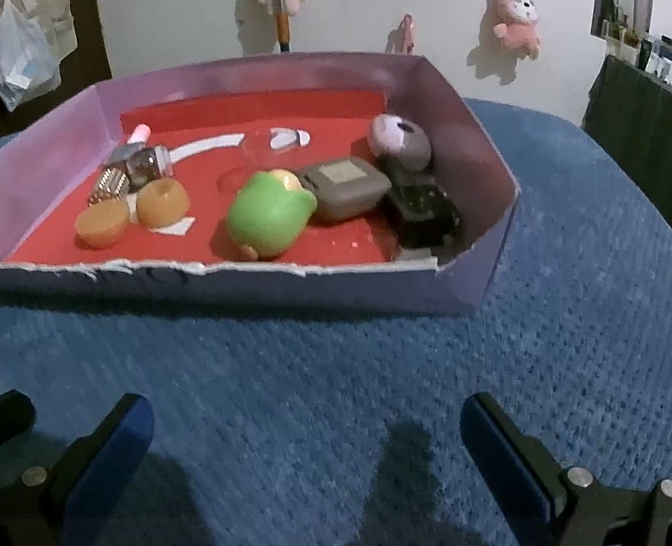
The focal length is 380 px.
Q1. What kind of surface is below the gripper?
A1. It is a blue, textured surface that looks like fabric.

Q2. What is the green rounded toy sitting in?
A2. An open box with a red bottom

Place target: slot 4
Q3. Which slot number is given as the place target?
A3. Slot 4

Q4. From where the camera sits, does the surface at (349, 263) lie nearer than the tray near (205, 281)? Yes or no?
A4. no

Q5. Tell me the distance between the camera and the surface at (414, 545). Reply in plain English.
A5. Its depth is about 99 millimeters.

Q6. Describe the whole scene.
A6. An open purple box with a red inside sits on a blue textured surface, holding a green rounded toy, two tan rounded pieces, a grey object and other small items. Two dark gripper fingers show at the bottom of the view. Behind the box is a pale wall with a pink plush toy hanging near the top.

